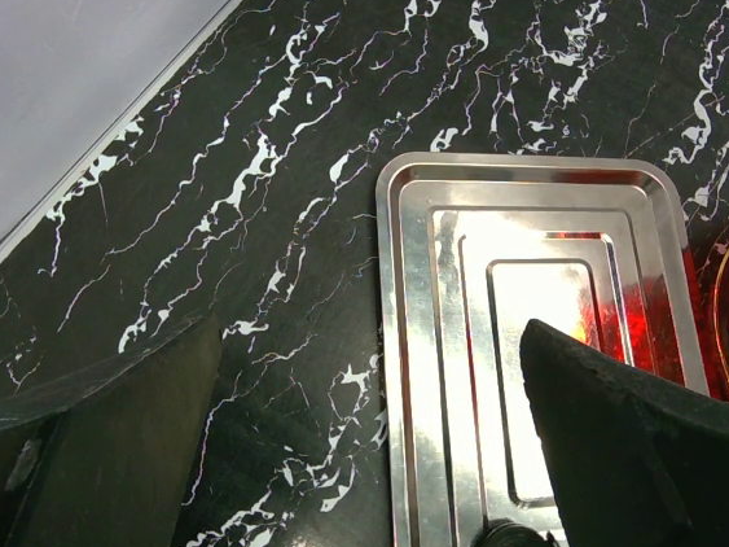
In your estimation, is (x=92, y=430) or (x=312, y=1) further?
(x=312, y=1)

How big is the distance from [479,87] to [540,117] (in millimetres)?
58

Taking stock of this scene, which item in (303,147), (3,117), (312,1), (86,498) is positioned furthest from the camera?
(312,1)

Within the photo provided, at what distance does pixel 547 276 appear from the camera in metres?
0.394

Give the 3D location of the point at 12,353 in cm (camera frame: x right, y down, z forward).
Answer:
(-22.9, 5.2, 33.1)

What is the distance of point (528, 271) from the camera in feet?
1.290

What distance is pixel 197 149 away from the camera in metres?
0.382

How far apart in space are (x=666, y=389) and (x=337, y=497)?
0.283 metres

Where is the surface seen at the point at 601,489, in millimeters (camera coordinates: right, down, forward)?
(45, 41, 95)

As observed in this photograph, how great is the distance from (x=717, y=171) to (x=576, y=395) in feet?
1.468

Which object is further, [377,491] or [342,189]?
[342,189]

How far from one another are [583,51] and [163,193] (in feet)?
1.265

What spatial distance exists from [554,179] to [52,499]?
0.413 meters

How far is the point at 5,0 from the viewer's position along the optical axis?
278 millimetres

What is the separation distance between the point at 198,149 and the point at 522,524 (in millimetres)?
355

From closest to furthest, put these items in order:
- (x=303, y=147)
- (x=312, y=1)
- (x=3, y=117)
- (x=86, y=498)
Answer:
(x=86, y=498), (x=3, y=117), (x=303, y=147), (x=312, y=1)

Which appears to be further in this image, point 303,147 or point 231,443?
point 303,147

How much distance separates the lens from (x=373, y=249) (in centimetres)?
38.1

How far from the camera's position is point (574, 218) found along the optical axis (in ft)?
1.345

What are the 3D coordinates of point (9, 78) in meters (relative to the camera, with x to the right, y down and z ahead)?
(-0.217, -0.119, 0.309)

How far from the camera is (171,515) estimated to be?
11.8cm

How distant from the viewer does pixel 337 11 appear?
0.429 metres

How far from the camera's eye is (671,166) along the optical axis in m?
0.437
